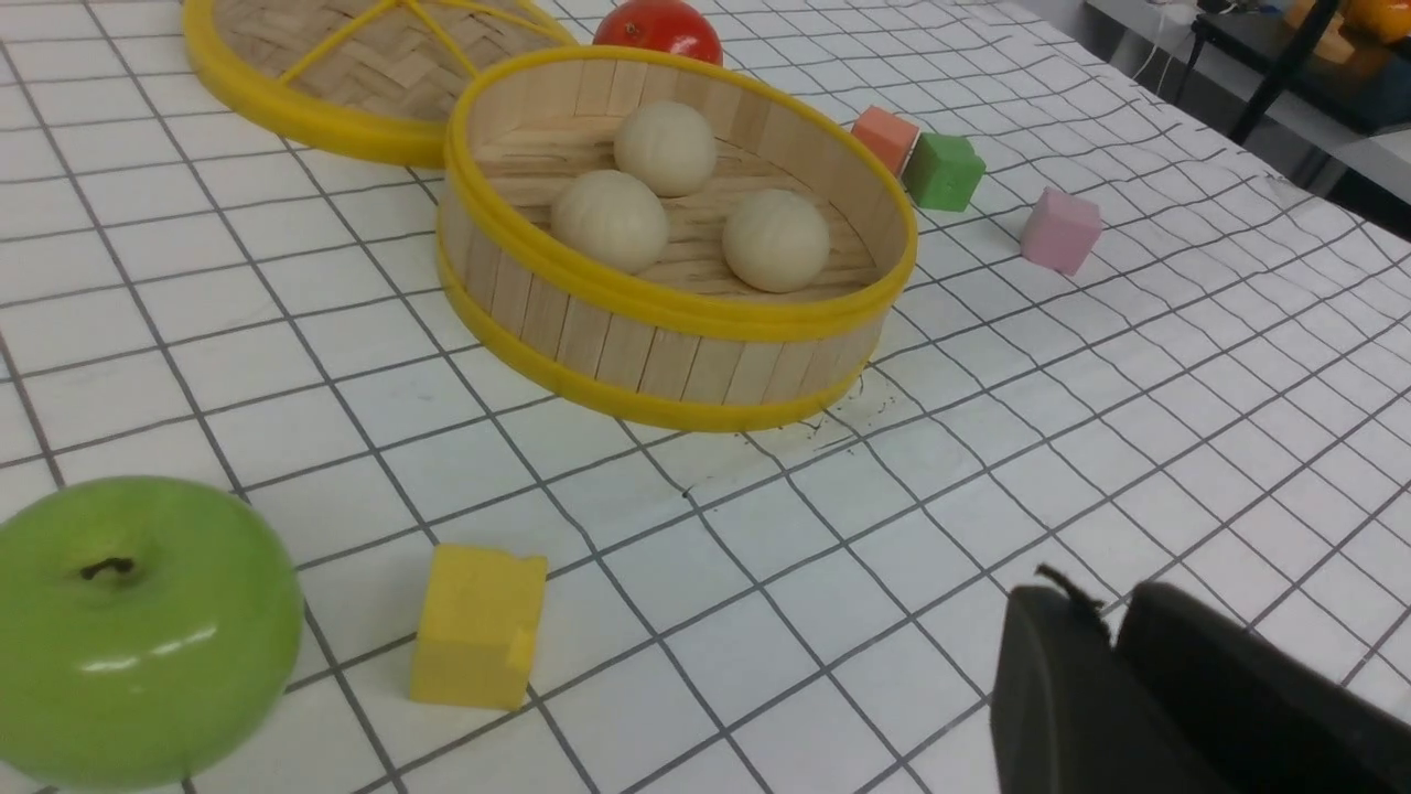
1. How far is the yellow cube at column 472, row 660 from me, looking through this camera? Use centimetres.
Estimated at 29.2 centimeters.
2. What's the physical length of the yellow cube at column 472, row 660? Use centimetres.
About 4.8 centimeters, I think.
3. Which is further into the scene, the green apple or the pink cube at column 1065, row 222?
The pink cube sits farther back.
